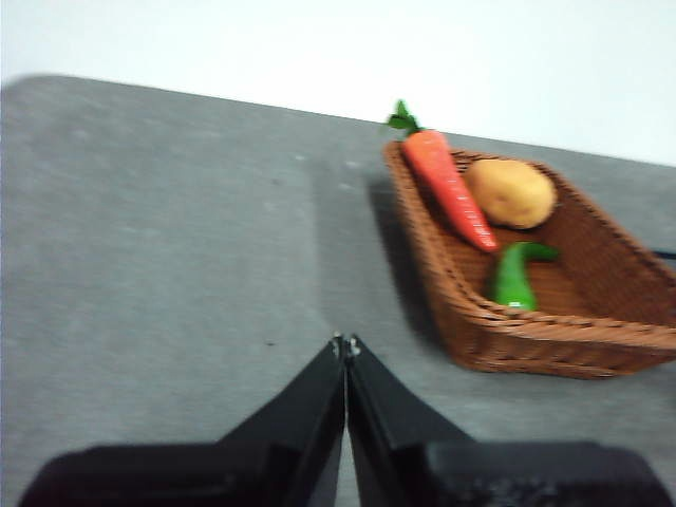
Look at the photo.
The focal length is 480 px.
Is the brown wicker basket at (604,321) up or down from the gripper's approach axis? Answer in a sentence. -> It's down.
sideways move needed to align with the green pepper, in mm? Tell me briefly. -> Close to 113 mm right.
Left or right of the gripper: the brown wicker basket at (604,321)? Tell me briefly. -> Looks like right.
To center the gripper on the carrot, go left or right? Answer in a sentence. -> I'd say right.
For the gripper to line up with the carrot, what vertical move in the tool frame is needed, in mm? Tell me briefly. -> 7 mm up in the tool frame.
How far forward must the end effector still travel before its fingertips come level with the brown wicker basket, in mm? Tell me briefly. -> 126 mm more.
